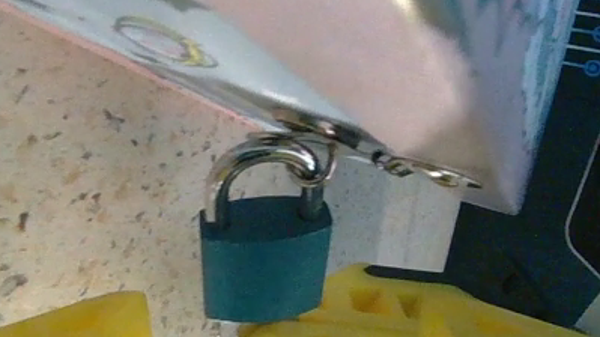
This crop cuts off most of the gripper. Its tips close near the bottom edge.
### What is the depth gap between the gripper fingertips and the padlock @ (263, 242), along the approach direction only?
Approx. 2.1 cm

